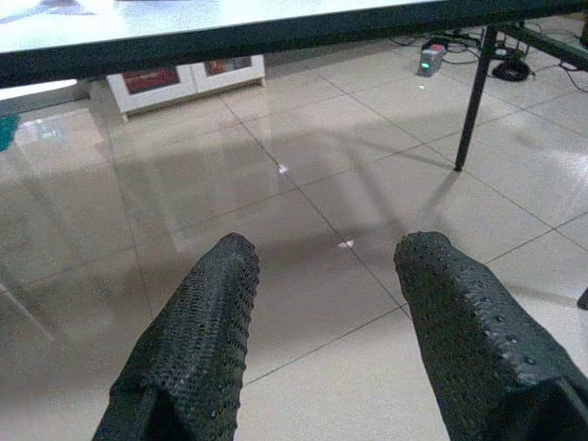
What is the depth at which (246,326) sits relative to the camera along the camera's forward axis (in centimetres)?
8.1

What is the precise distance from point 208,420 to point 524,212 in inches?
48.01

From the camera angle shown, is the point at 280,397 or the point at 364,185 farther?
the point at 364,185

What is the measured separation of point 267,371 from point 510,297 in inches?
31.31

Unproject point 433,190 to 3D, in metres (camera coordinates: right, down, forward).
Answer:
(0.428, -0.092, 1.152)

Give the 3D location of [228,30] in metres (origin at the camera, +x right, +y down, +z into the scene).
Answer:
(-0.052, -0.152, 0.300)

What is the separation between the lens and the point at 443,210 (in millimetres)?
1091

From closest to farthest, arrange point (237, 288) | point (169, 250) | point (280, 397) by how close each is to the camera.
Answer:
1. point (237, 288)
2. point (280, 397)
3. point (169, 250)

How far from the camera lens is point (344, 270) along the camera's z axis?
96.5 centimetres

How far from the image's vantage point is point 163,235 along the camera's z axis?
1.084 m

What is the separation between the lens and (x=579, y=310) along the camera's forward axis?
0.839m

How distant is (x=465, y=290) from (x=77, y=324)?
101.4 cm

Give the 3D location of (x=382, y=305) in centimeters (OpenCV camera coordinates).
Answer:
(20.9, 20.1, 89.1)

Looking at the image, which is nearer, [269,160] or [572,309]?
[572,309]

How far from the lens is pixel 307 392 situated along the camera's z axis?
765 mm

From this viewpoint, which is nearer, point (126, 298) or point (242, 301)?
point (242, 301)

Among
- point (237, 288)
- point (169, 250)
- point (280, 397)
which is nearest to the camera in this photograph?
point (237, 288)

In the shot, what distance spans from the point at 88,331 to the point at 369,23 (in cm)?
89.0

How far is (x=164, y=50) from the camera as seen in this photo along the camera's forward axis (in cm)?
30.1

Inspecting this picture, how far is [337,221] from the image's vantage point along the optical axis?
108.4 centimetres

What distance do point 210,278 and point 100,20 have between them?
349mm

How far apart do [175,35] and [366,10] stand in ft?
0.517

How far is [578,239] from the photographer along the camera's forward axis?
0.988 metres
